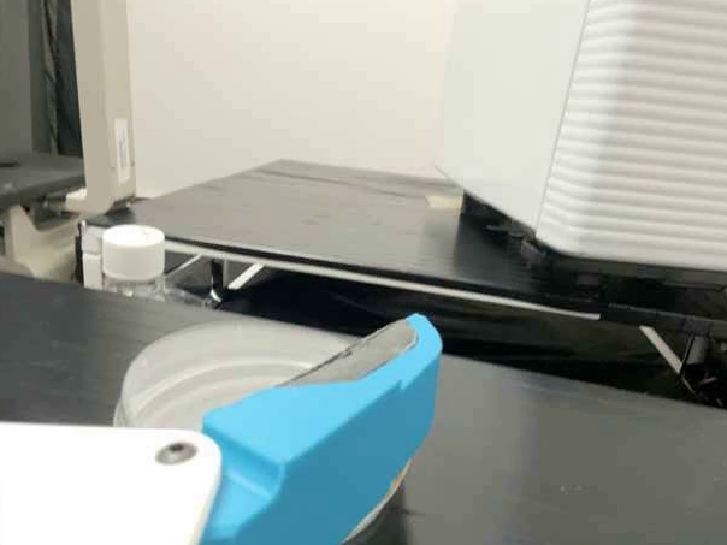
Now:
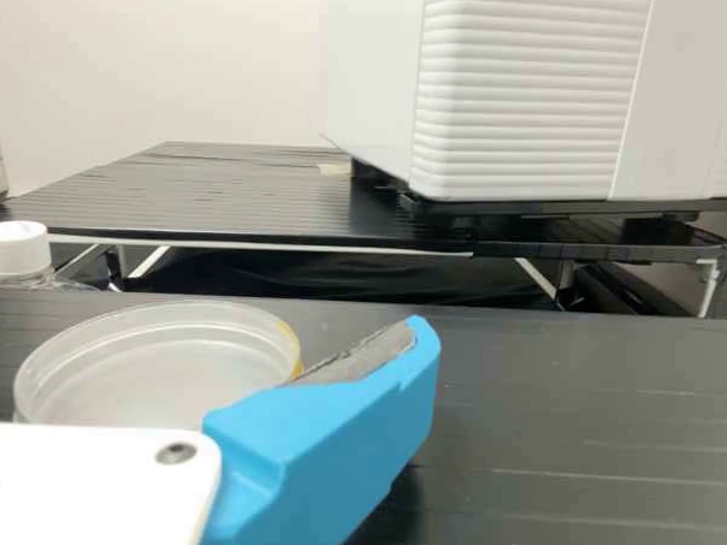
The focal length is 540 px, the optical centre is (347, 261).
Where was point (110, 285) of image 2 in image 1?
[211, 293]
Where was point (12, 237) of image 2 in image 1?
[132, 243]
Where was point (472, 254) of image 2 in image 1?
[597, 317]
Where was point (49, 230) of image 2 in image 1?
[166, 238]
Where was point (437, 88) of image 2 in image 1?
[586, 132]
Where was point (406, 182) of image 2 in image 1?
[531, 229]
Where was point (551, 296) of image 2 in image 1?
[676, 370]
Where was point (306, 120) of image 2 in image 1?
[419, 150]
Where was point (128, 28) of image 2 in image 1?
[260, 49]
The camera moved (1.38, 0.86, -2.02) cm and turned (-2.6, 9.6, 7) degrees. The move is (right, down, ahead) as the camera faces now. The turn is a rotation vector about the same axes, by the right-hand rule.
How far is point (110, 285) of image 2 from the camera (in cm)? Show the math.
In image 1: (211, 293)
Lens distortion: small
With the camera's turn undone = (211, 293) rotated by (2.6, -9.6, -7) degrees = (114, 293)
Parallax in y = 293 − 285 = 8 px, too small to triangulate
Depth by eye ≈ 71.6 cm
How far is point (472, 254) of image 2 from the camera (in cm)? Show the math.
In image 1: (597, 317)
Lens distortion: small
With the camera's turn undone = (597, 317) rotated by (2.6, -9.6, -7) degrees = (497, 266)
Parallax in x = 497 − 472 = 25 px
Pixels from centre = 497 − 347 = 150 px
Depth = (focal length × move right − pixels from centre × move ahead) ÷ parallax = (540 × 1.38 − 150 × (-2.02)) ÷ 25 = (745.2 − (-303)) ÷ 25 = 1048.2 ÷ 25 = 41.9 cm
